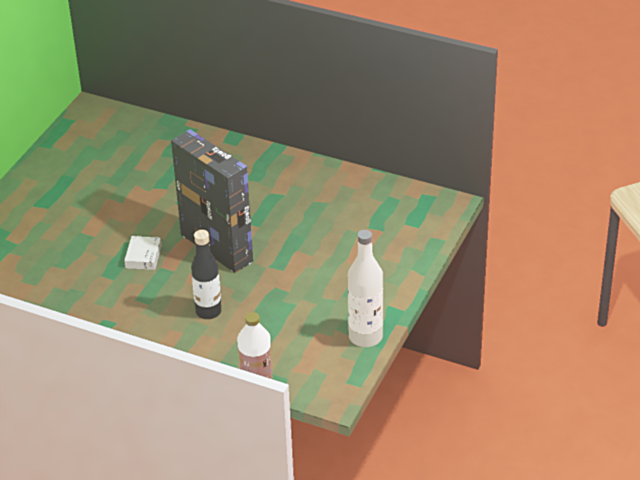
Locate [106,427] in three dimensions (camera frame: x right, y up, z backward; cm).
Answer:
(-43.1, -37.9, -342.7)

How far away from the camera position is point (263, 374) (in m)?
3.640

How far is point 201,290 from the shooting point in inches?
149.62

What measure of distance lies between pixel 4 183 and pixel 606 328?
1674mm

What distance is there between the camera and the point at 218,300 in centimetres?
384.1

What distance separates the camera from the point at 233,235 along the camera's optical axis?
153.39 inches

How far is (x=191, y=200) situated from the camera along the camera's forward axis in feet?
12.971

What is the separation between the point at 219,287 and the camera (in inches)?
150.75

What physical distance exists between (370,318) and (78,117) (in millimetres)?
1143

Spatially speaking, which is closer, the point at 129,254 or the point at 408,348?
the point at 129,254

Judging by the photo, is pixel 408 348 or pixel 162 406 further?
pixel 408 348

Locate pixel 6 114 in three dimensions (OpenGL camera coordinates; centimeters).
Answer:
(-77.6, 31.1, -420.0)

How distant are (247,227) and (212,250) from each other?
0.127 meters

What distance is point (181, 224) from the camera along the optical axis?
4.048 m

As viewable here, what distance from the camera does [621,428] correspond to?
4.383 meters

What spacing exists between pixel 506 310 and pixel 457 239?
731 millimetres

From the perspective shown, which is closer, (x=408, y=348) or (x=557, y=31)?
(x=408, y=348)
